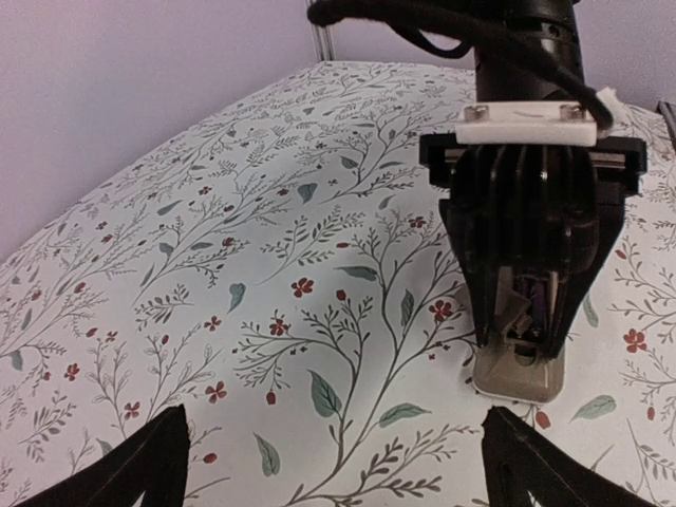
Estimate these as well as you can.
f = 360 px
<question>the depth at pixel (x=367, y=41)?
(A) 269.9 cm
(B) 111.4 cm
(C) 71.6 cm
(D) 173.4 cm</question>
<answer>C</answer>
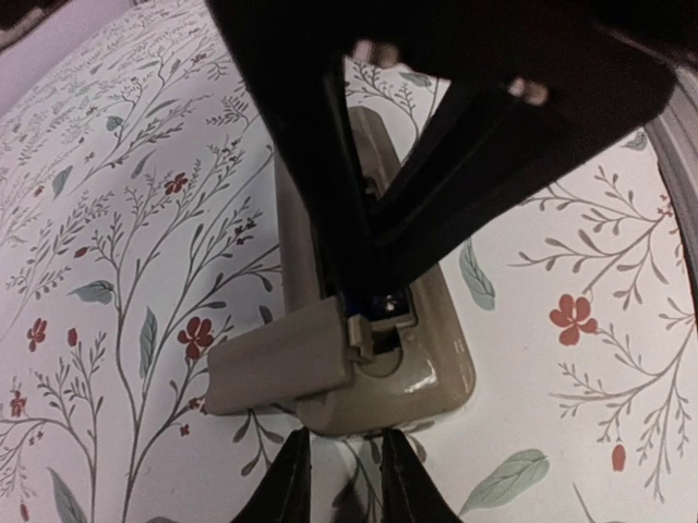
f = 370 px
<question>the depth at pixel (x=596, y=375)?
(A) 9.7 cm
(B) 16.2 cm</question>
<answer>A</answer>
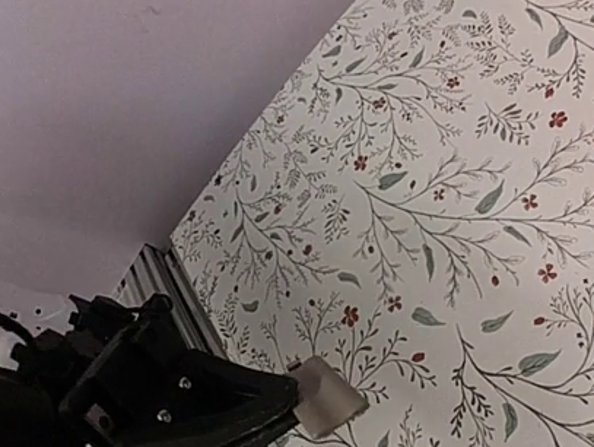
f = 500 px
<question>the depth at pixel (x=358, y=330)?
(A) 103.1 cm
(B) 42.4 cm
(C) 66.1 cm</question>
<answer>B</answer>
